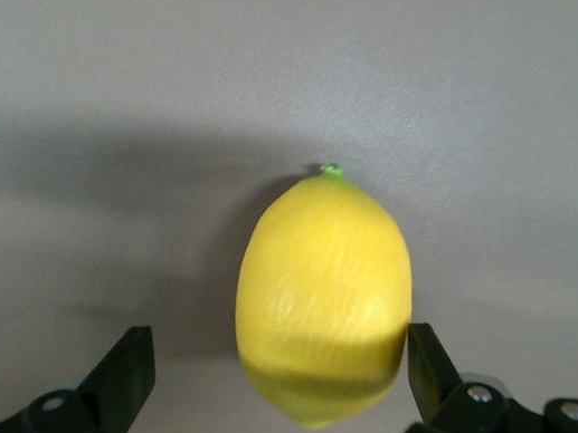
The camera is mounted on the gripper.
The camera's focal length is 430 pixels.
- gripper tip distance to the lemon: 3.6 centimeters
